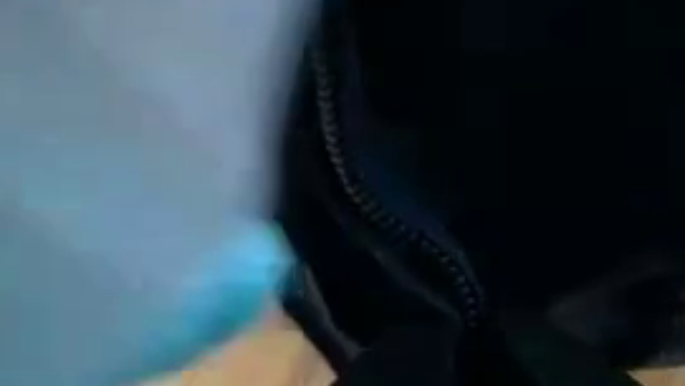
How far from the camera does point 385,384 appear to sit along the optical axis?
7.4 centimetres

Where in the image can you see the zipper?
[415, 286]

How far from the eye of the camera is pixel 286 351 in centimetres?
25.8

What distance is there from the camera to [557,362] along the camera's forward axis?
0.079 m

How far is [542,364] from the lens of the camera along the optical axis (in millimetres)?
78
